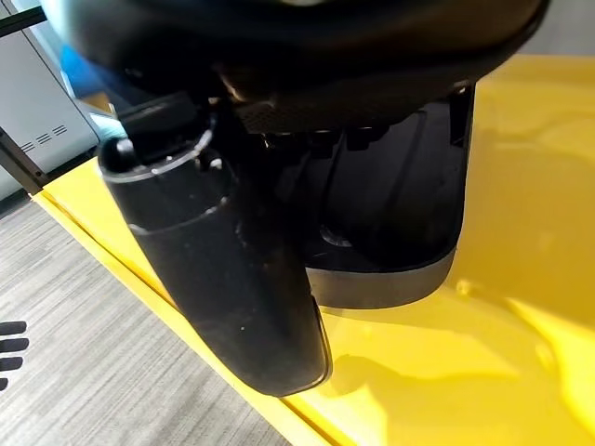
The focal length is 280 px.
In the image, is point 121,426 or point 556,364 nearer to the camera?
point 556,364

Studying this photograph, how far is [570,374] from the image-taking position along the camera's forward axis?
0.420 feet

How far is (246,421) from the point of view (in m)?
0.69

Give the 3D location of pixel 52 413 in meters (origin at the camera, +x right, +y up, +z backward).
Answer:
(-0.746, -0.558, -0.847)

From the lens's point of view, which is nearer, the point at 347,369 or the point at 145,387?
the point at 347,369

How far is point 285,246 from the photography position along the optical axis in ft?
0.21

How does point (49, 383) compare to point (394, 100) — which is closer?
point (394, 100)

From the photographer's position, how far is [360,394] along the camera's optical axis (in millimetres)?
143

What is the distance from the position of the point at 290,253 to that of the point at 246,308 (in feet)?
0.05

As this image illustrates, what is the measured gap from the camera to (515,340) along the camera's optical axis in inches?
5.68

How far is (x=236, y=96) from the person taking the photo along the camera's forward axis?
0.177 feet

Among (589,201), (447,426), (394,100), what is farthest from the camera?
(589,201)

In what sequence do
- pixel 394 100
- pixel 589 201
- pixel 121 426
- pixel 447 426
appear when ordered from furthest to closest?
pixel 121 426
pixel 589 201
pixel 447 426
pixel 394 100

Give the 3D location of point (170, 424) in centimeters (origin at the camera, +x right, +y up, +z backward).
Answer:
(-32.7, -50.3, -73.1)

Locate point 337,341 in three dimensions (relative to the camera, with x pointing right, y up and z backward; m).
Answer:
(0.025, -0.065, -0.164)

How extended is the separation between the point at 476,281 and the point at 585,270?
2.35 inches

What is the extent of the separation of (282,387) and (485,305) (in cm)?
14.0

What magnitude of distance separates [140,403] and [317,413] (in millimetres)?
889

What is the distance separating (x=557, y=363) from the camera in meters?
0.13

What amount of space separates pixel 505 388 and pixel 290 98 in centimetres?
16.2

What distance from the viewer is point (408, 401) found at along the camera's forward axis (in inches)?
5.38

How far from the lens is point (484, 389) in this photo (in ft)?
0.44

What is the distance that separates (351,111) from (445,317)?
146mm
